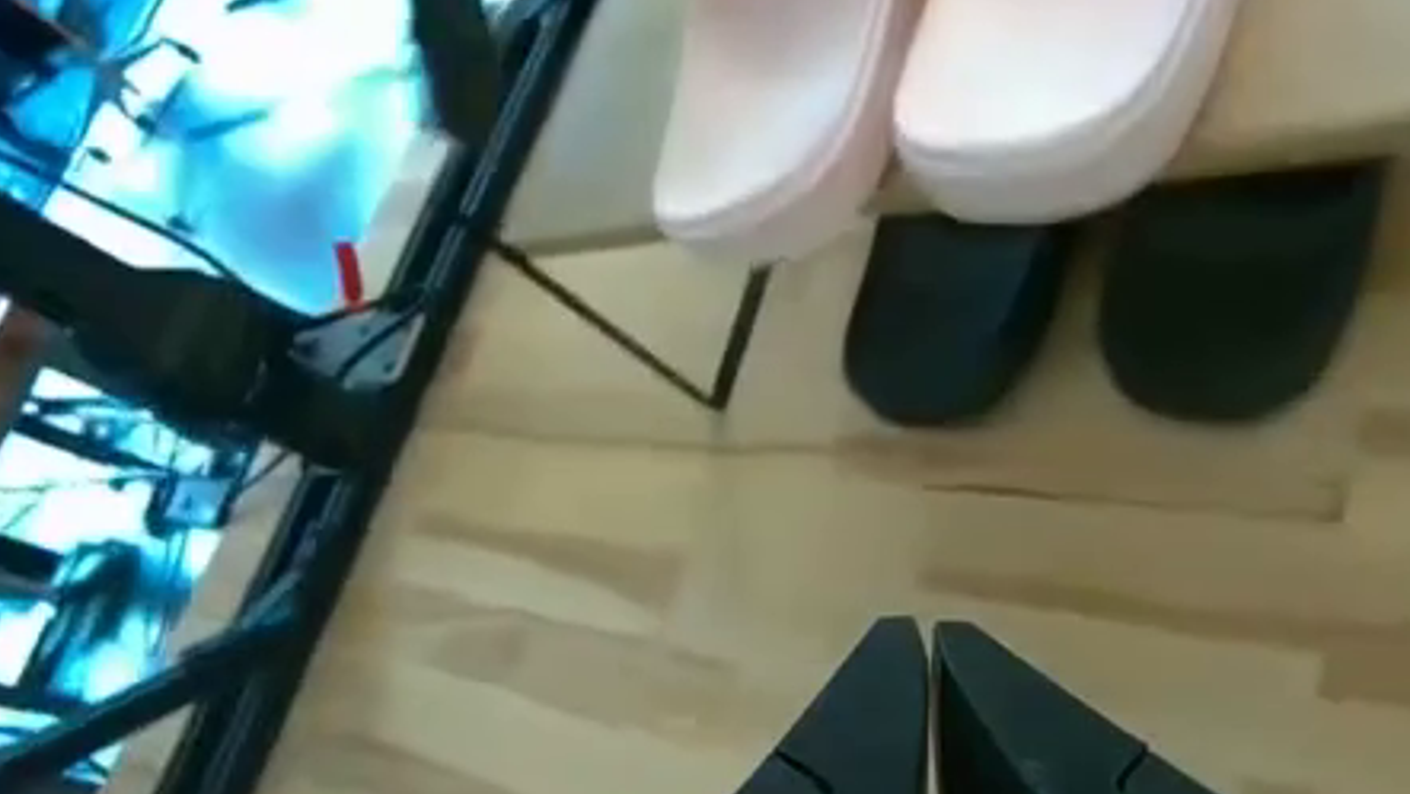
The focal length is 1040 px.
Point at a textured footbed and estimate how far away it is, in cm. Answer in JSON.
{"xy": [1242, 253], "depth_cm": 35.6}
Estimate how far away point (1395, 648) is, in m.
0.323
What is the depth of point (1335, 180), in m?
0.346
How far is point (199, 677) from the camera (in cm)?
58.6
